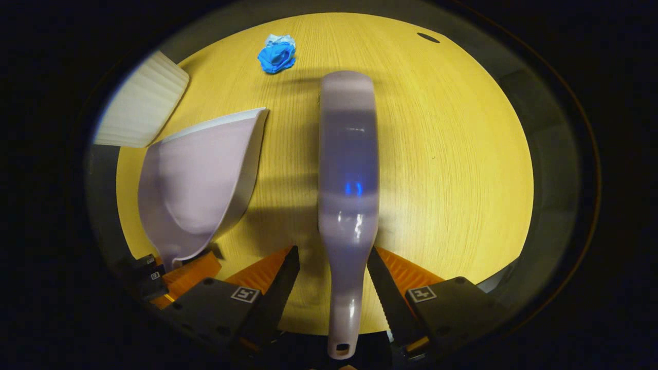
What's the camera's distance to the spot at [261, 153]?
0.146 m.

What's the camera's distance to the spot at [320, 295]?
0.148 m.

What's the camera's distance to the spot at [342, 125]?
0.088 m.

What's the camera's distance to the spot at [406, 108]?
0.137 m.

